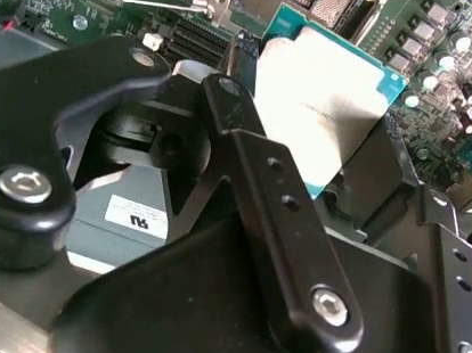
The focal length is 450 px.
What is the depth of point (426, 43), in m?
0.24
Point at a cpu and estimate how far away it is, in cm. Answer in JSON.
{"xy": [325, 80], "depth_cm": 16.1}
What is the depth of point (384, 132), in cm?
16.4
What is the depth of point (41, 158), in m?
0.08
